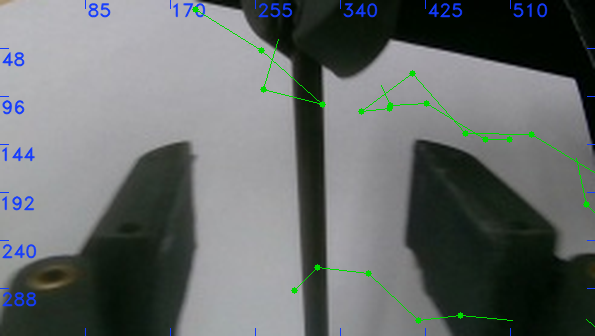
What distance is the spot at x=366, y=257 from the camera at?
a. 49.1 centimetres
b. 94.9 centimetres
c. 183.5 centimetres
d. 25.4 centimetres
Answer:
d.
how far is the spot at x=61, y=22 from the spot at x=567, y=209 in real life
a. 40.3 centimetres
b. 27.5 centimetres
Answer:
a.
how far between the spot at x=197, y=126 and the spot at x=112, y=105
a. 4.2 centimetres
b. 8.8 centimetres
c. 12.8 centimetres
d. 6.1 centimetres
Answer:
d.
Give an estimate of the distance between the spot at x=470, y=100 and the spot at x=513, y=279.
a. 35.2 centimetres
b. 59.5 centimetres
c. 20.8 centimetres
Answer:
a.
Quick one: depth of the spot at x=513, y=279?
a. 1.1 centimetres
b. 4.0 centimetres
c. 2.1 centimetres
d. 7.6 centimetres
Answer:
d.
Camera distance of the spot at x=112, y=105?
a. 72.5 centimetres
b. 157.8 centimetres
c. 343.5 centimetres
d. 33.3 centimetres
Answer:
d.
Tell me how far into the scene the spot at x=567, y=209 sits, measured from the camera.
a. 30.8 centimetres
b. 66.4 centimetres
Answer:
a.
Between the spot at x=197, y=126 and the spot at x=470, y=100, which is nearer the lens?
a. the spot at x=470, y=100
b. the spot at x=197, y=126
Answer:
b.
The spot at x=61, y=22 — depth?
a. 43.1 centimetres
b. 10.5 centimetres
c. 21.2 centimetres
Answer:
a.
